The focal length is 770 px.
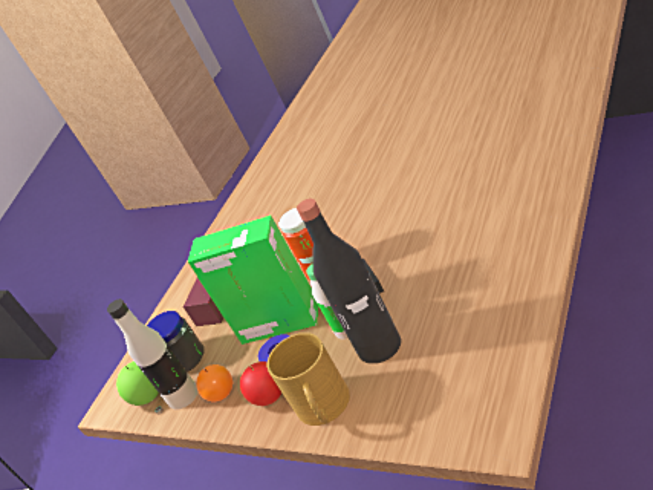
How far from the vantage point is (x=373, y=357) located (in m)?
1.231

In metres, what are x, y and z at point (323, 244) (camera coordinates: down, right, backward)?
(-0.001, -0.005, -1.121)

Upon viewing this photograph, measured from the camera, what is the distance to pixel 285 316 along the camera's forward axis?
53.35 inches

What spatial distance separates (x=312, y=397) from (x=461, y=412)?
0.688ft

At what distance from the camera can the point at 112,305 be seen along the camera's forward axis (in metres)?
1.235

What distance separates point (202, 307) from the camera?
145.7cm

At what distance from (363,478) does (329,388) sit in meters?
0.876

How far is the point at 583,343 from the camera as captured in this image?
6.579 feet

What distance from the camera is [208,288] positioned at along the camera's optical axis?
1323mm

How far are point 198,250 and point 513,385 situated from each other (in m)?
0.551

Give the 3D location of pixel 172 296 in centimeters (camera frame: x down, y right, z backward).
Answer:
(10.9, -32.8, -161.8)

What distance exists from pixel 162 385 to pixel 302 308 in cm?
27.1

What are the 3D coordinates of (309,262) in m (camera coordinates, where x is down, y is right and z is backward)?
(0.033, -0.032, -1.421)

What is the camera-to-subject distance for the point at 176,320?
4.510 ft

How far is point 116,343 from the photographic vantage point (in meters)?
2.815

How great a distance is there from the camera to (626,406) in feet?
5.986
